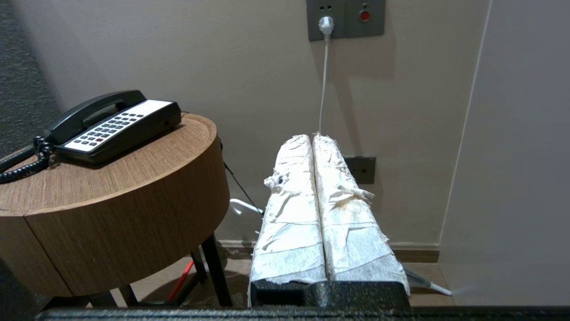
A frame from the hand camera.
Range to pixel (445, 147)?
It's roughly 0.747 m from the lens.
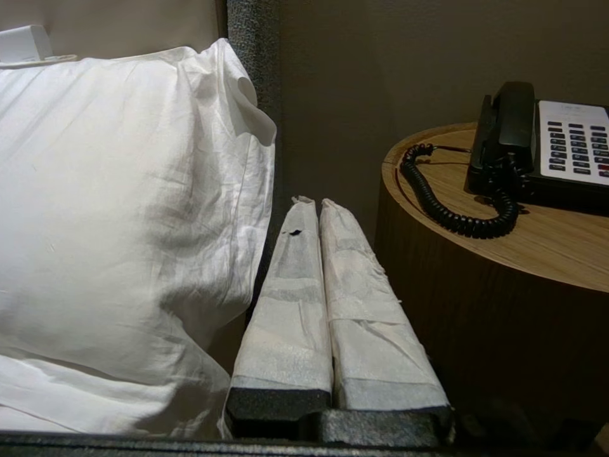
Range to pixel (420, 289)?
It's roughly 0.440 m from the lens.
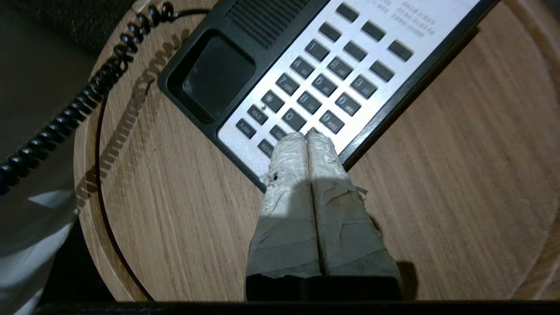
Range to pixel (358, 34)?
It's roughly 0.185 m from the lens.
